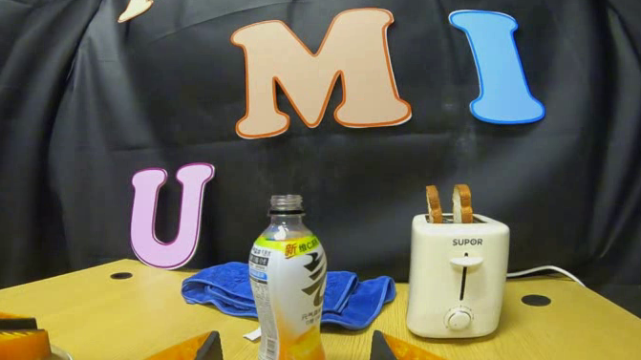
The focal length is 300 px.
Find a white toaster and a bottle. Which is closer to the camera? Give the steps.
White toaster: pixel (459, 250), depth: about 29.1 cm
Bottle: pixel (288, 264), depth: about 20.6 cm
Comparison: 20.6 < 29.1
Closer to the camera: bottle
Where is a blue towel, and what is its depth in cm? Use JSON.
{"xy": [216, 286], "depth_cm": 46.4}
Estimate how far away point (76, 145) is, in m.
0.715
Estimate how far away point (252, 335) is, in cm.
35.5
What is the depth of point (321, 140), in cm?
57.8
